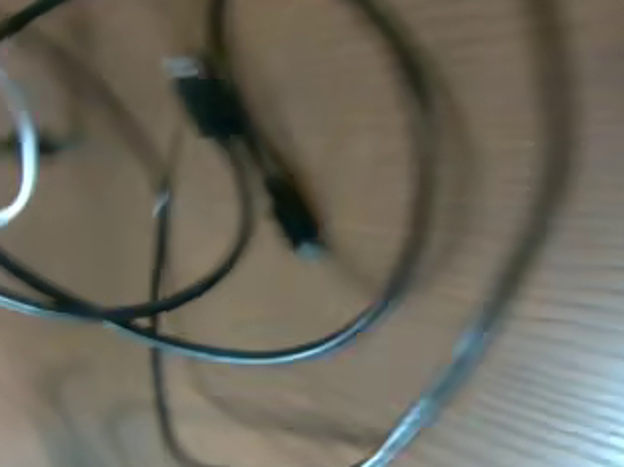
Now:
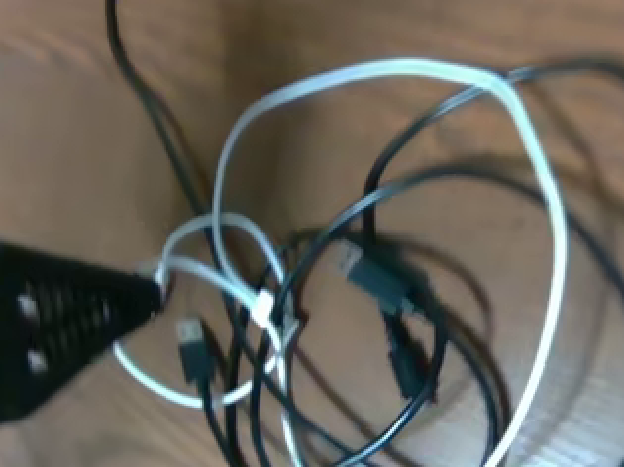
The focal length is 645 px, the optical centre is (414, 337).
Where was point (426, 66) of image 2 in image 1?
out of view
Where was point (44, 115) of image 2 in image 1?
out of view
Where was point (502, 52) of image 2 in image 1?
out of view
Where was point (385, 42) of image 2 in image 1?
out of view
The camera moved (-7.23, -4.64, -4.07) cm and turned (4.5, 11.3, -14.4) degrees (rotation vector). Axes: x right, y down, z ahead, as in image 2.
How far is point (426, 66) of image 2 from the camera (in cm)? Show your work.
Same point in image 1: out of view, so can't triangulate
Depth ≈ 26.2 cm
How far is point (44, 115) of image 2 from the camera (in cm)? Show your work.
Same point in image 1: out of view, so can't triangulate
Depth ≈ 41.1 cm
